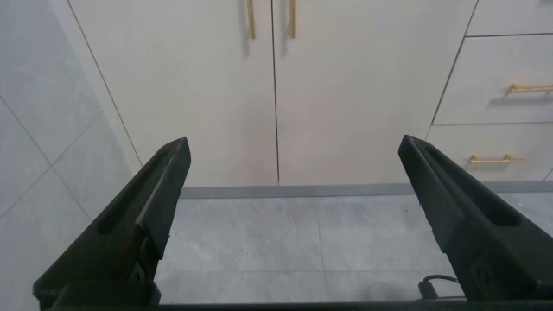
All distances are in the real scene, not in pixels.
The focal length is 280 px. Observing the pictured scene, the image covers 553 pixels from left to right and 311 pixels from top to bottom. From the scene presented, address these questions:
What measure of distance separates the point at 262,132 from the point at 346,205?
422 mm

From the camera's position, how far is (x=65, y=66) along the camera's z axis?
1.892ft

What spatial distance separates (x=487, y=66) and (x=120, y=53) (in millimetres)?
843

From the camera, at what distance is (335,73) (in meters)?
0.651

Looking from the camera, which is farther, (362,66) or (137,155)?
(137,155)

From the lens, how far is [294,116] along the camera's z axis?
2.391 feet

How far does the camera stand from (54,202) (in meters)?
0.542

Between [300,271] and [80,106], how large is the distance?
0.694 meters

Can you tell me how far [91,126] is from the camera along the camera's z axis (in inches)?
25.80

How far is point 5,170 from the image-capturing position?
44.7cm

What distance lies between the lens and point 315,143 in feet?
2.593

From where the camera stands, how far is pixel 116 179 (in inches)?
29.58

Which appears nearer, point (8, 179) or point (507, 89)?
point (8, 179)

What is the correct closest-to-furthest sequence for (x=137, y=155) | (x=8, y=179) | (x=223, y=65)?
(x=8, y=179), (x=223, y=65), (x=137, y=155)

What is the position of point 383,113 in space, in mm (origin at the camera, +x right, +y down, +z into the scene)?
(278, -120, 723)

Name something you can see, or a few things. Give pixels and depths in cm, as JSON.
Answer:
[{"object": "grey floor", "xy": [285, 246], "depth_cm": 85.9}]

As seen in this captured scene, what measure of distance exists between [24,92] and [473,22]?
0.879 metres

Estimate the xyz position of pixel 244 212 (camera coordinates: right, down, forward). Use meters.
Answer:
(-0.107, 0.183, 0.965)
